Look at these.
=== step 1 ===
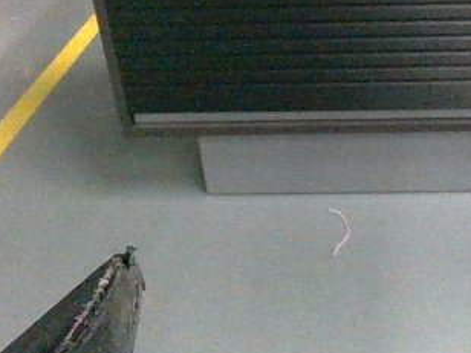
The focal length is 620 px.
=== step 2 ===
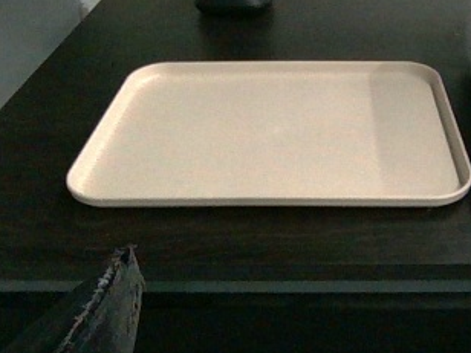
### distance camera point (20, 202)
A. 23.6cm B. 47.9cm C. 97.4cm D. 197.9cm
B. 47.9cm

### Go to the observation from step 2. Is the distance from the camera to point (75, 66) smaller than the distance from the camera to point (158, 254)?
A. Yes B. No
B. No

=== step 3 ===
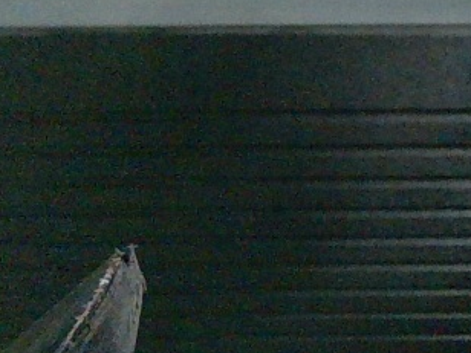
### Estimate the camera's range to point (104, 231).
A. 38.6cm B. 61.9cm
A. 38.6cm

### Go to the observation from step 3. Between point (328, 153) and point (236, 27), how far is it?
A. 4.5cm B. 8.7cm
B. 8.7cm

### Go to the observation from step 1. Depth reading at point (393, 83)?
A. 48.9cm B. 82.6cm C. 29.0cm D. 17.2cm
B. 82.6cm

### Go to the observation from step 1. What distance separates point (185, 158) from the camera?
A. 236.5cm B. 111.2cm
B. 111.2cm

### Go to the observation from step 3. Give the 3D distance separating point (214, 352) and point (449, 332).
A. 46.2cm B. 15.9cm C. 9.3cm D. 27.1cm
B. 15.9cm

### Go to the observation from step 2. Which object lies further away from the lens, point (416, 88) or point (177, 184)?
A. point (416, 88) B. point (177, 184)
A. point (416, 88)

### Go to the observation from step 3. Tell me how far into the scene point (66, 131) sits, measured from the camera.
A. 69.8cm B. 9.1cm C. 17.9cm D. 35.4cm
D. 35.4cm

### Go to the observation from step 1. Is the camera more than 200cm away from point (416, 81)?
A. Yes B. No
B. No

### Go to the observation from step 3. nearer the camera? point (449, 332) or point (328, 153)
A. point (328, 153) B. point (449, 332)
A. point (328, 153)

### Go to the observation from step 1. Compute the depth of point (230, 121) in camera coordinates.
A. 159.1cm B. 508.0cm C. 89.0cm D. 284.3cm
C. 89.0cm

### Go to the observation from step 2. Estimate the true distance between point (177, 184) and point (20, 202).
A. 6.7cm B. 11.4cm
B. 11.4cm

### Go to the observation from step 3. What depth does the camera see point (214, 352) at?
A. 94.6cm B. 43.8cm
B. 43.8cm

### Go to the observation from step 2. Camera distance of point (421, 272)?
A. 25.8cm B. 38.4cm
B. 38.4cm

